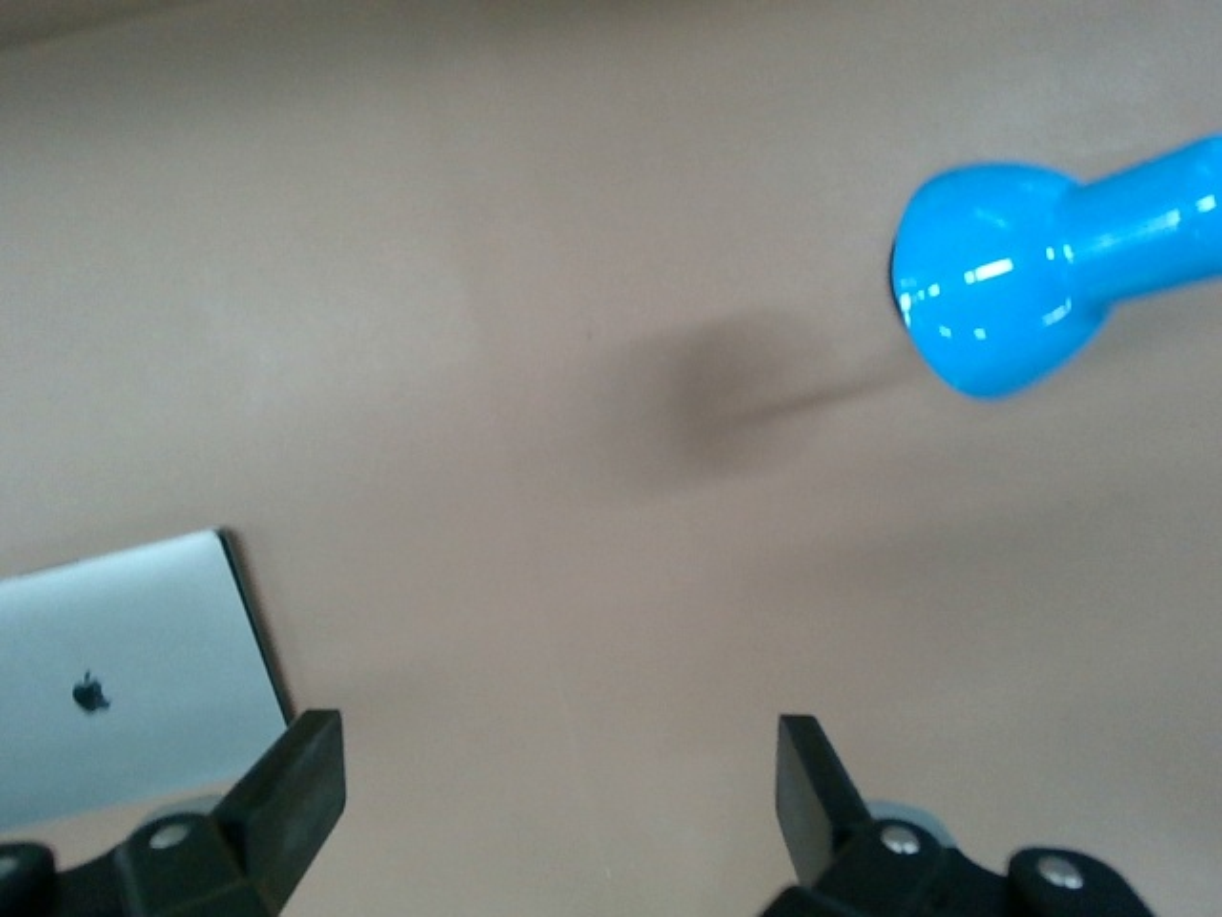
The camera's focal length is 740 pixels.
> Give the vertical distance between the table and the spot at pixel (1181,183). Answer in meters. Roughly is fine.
0.31 m
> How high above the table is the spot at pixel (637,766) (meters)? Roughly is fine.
0.00 m
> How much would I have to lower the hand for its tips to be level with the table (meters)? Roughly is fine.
0.44 m
